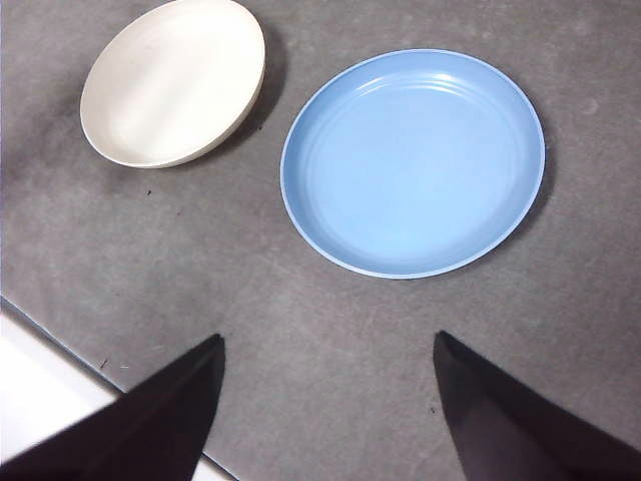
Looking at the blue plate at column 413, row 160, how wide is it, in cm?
19.8

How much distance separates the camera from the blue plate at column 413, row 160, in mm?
369

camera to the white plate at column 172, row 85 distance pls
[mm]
467

